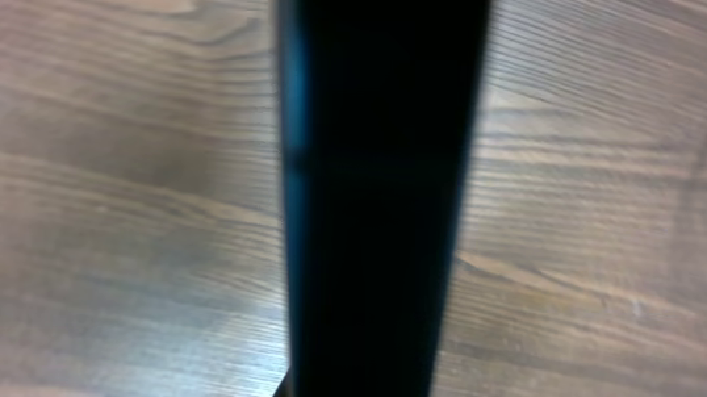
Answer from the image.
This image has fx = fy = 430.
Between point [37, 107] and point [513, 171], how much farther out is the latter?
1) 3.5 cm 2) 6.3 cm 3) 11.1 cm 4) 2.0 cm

2

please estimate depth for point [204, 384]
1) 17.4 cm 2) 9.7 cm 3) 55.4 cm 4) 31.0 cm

4

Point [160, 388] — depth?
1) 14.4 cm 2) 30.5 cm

2

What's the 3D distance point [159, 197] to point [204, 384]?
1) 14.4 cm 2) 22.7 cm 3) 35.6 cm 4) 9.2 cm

1

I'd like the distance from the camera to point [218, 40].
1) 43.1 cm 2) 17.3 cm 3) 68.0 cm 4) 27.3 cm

4

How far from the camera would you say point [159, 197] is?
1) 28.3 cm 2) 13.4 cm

1

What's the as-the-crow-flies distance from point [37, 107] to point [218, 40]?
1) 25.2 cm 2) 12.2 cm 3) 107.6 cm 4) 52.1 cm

2

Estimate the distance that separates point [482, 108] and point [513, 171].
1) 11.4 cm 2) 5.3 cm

2

